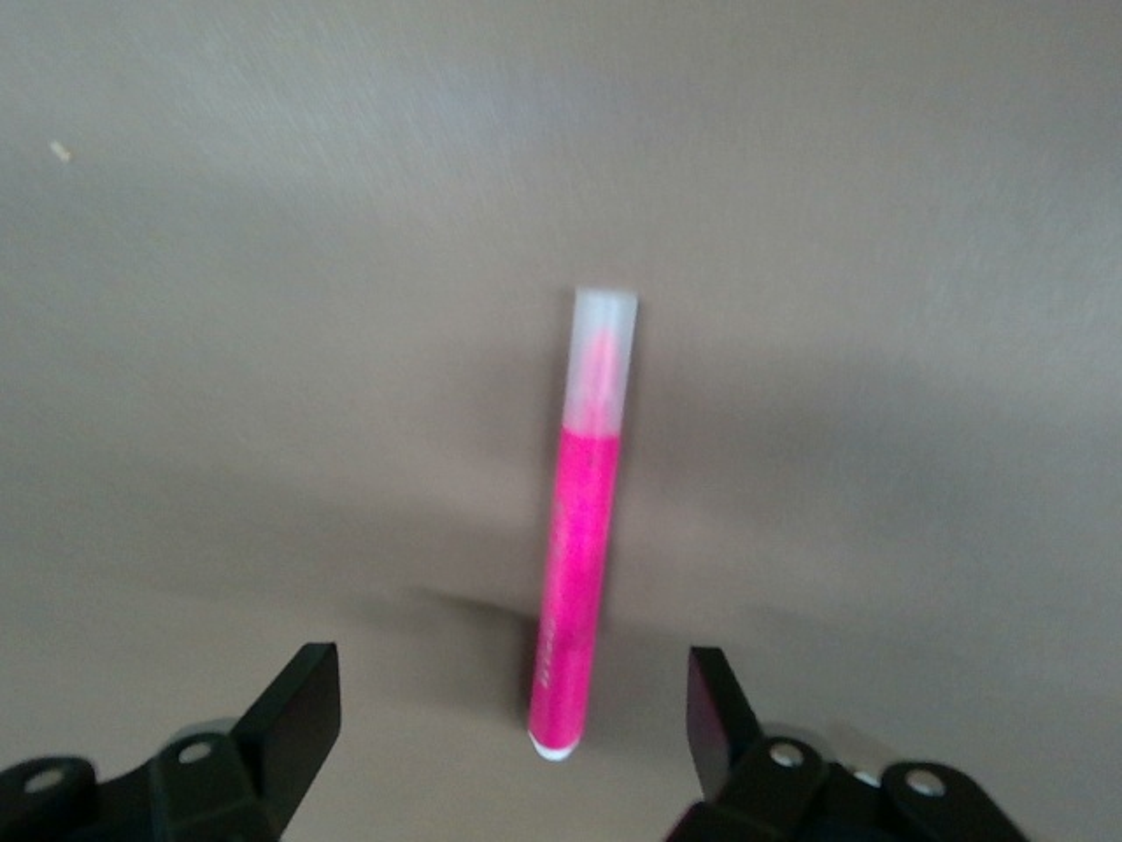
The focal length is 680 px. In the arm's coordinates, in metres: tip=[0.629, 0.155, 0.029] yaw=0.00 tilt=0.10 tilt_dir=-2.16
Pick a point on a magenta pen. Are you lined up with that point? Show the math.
Magenta pen: pixel (598, 349)
Spot straight below the gripper: (533, 606)
Error right in the picture ≈ 0.019 m
Error up in the picture ≈ 0.075 m
Picture right, in the arm's axes = (cos(yaw), sin(yaw)) = (cos(0.00), sin(0.00)) = (1.000, 0.000)
Picture up, in the arm's axes = (-sin(yaw), cos(yaw)) = (0.000, 1.000)
Move = error right * picture right + error up * picture up = 0.019 * (1.000, 0.000) + 0.075 * (0.000, 1.000) = (0.019, 0.075) m
Goal = tip + move = (0.629, 0.155) + (0.019, 0.075) = (0.648, 0.230) m
Distance to move = sqrt(0.019^2 + 0.075^2) = 0.077 m
Lined up (within 0.02 m)? 0.077 >= 0.02, so no
